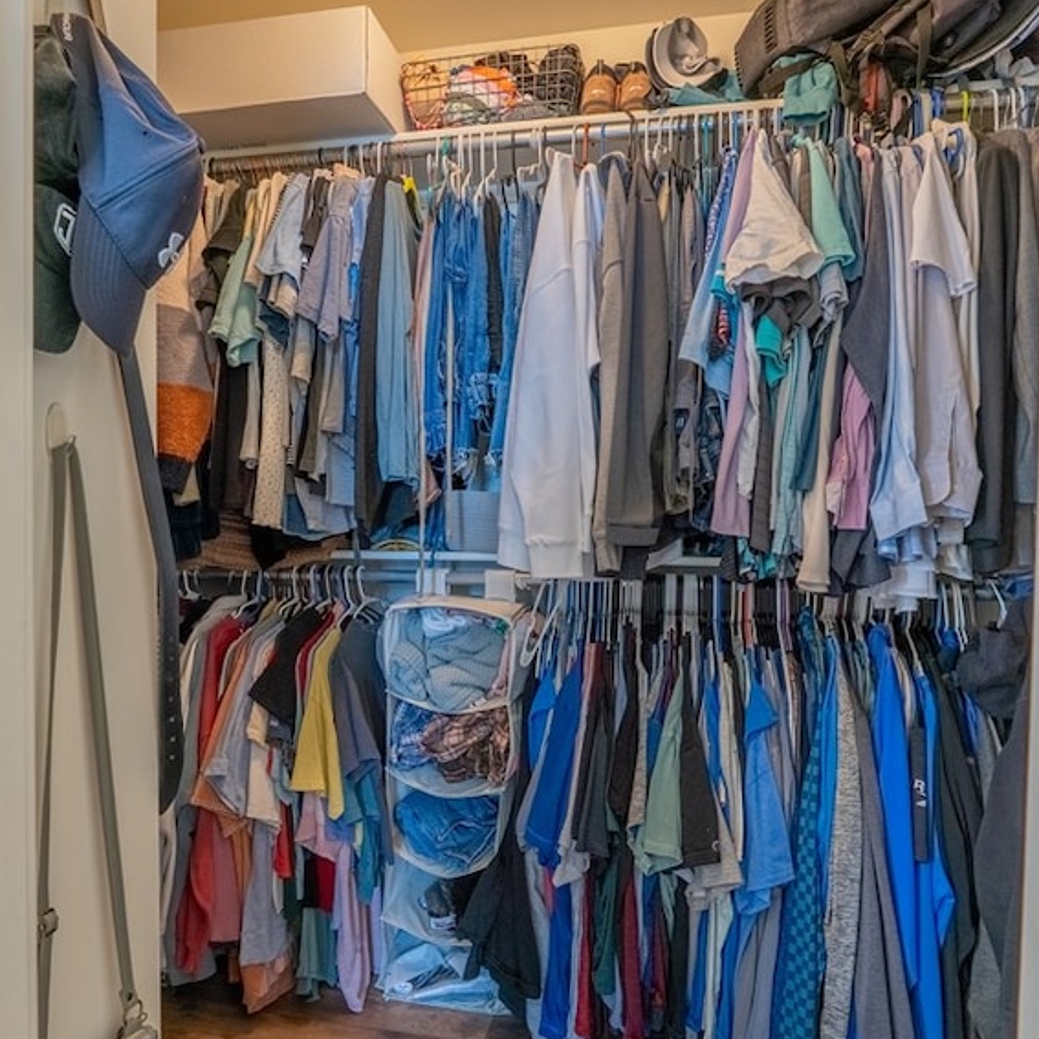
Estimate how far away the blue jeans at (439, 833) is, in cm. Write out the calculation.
Opposite edges: (391, 822), (500, 822)
Actual size ≈ 25.4 cm
Size in pixels = 500 - 391 = 109 px
Focal length ≈ 700 px
Depth = focal length · actual size / size in pixels = 700 · 25.4 / 109 = 163.1 cm
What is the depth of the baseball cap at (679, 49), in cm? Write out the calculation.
Opposite edges: (645, 62), (720, 62)
Actual size ≈ 18.4 cm
Size in pixels = 720 - 645 = 75 px
Depth = focal length · actual size / size in pixels = 700 · 18.4 / 75 = 171.7 cm
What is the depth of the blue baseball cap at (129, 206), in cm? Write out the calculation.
Opposite edges: (96, 27), (114, 352)
Actual size ≈ 31.6 cm
Size in pixels = √((114 - 96)² + (352 - 27)²) = 325 px
Depth = focal length · actual size / size in pixels = 700 · 31.6 / 325 = 68.1 cm
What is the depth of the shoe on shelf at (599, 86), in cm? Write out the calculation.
Opposite edges: (598, 64), (598, 114)
Actual size ≈ 12.2 cm
Size in pixels = 114 - 64 = 50 px
Depth = focal length · actual size / size in pixels = 700 · 12.2 / 50 = 170.8 cm
